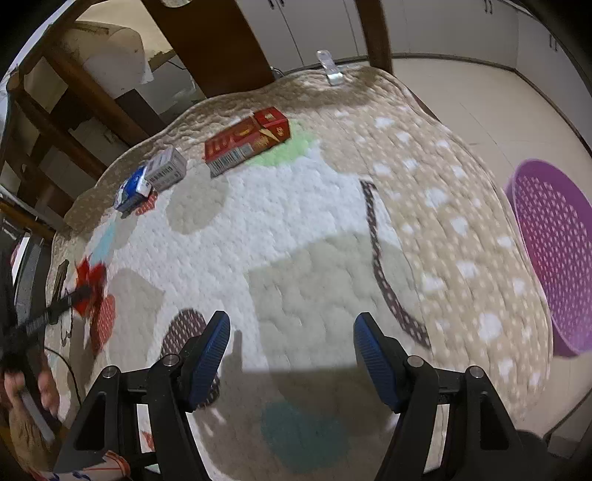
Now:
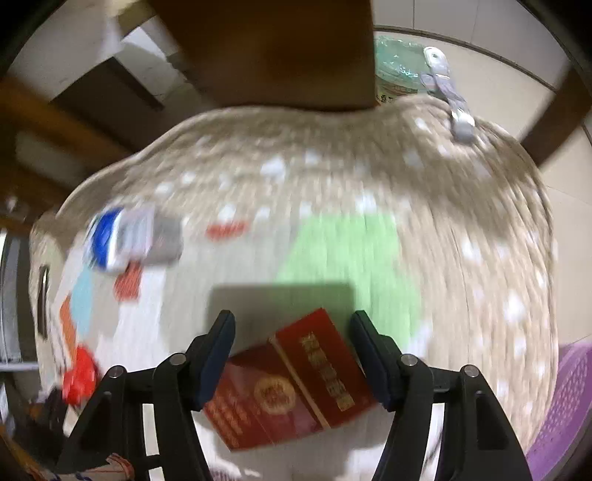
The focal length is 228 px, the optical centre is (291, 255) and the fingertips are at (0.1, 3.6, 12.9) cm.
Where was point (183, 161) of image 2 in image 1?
[188, 131]
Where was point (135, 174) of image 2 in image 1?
[159, 143]
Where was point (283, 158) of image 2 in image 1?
[239, 116]
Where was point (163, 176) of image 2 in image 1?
[177, 141]
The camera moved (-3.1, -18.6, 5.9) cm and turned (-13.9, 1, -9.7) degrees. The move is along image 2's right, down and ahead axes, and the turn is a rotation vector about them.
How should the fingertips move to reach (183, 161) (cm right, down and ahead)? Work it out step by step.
Same point in image 1: (188, 131)
Lens distortion: too large to triangulate
Estimated depth ≈ 15.2 cm
Right of the camera ≈ -8.4 cm
Down from the camera ≈ -7.3 cm
Offset = (right, down, depth) - fingertips = (-8.4, -7.3, 15.2) - (0.1, 3.6, 12.9) = (-8.5, -10.9, 2.3) cm
Would the fingertips close on that exact spot? no
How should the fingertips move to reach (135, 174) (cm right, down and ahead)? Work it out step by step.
Same point in image 1: (159, 143)
Lens distortion: too large to triangulate
Estimated depth ≈ 15.4 cm
Right of the camera ≈ -13.6 cm
Down from the camera ≈ -7.0 cm
Offset = (right, down, depth) - fingertips = (-13.6, -7.0, 15.4) - (0.1, 3.6, 12.9) = (-13.7, -10.6, 2.5) cm
Would the fingertips close on that exact spot? no
